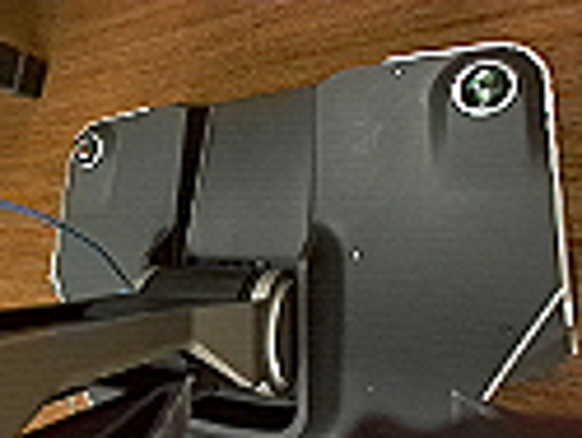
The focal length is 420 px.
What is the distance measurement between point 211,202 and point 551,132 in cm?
39.3

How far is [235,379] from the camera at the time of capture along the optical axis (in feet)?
1.141

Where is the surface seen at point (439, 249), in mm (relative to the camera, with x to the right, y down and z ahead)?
(144, 30, 426)

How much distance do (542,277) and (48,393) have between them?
1.281ft

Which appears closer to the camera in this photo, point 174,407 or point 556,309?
point 174,407

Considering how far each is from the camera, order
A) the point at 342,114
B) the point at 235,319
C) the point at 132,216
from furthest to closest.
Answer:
the point at 132,216, the point at 342,114, the point at 235,319

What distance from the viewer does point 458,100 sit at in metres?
0.437

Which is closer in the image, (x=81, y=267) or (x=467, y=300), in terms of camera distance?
(x=467, y=300)

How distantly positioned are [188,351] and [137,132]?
1.320 ft

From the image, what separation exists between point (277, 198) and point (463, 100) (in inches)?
9.24

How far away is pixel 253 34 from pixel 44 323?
1.865 feet

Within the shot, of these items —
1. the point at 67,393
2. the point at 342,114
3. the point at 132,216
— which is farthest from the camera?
the point at 132,216

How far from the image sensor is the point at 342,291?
44.5cm

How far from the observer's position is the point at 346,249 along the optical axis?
0.453 metres

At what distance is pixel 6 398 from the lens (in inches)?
7.05

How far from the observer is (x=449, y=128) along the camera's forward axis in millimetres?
440

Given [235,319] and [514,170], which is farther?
[514,170]

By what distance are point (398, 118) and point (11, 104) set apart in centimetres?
102.2

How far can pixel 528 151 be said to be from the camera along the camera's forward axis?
1.348ft

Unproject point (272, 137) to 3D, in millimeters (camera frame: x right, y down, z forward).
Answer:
(-26, -110, 567)

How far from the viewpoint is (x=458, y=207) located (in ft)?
1.399

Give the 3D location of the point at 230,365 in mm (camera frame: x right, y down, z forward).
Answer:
(-50, 120, 341)

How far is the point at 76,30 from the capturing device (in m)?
0.908
